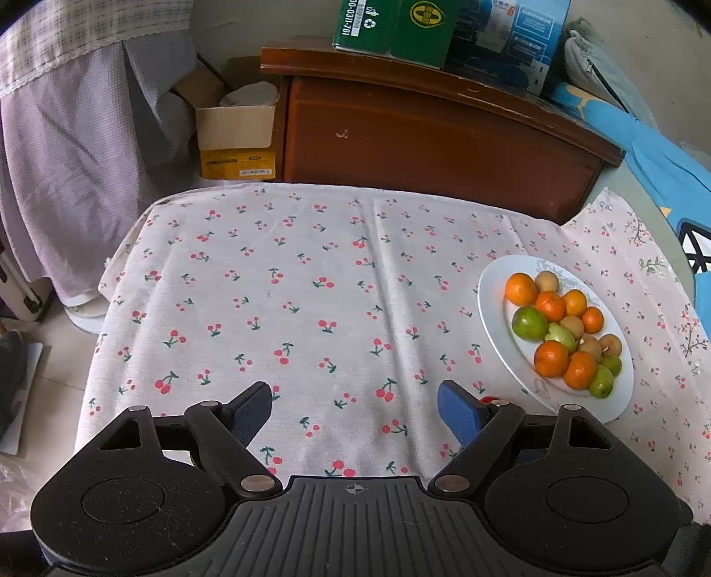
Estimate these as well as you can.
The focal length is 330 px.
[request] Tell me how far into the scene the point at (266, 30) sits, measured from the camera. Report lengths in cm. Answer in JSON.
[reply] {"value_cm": 49.7}
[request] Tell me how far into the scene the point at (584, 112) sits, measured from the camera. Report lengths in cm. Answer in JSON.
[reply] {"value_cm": 38.2}
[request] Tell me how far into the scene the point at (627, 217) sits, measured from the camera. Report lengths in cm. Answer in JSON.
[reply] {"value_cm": 32.8}
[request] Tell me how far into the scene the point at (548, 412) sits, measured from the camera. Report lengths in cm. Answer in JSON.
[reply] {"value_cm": 22.6}
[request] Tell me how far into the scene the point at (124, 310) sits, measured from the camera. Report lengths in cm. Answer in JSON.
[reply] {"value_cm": 22.0}
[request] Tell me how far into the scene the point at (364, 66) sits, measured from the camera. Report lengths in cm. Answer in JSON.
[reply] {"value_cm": 26.0}
